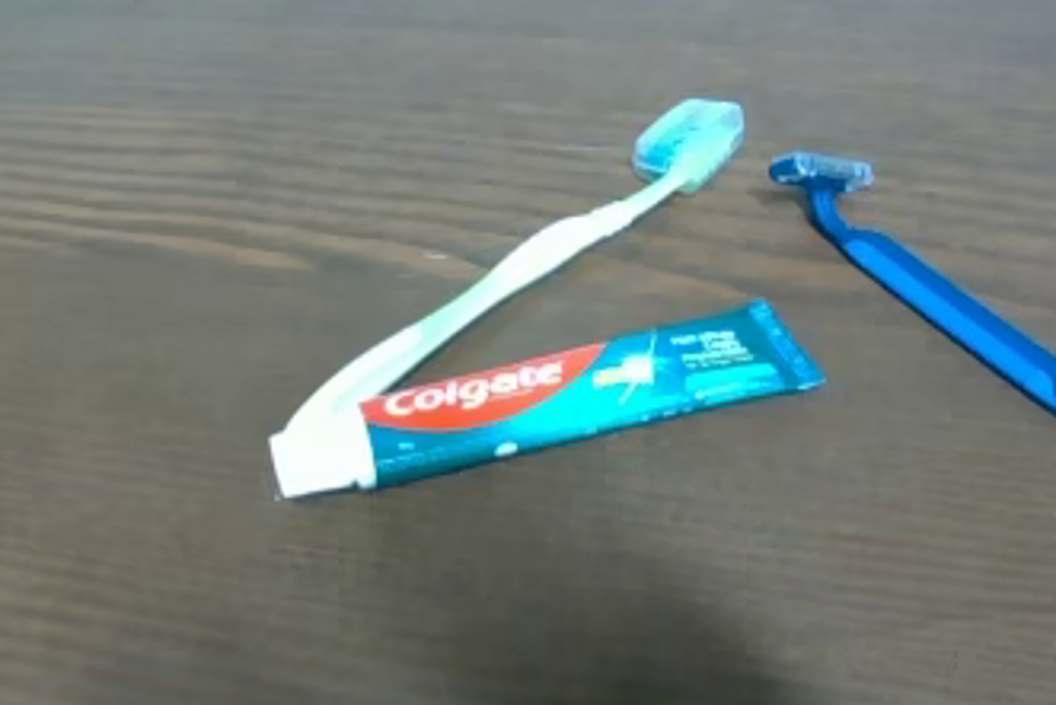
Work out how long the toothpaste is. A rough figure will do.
144 millimetres
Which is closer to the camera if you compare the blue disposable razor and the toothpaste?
The toothpaste
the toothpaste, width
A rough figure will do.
23 millimetres
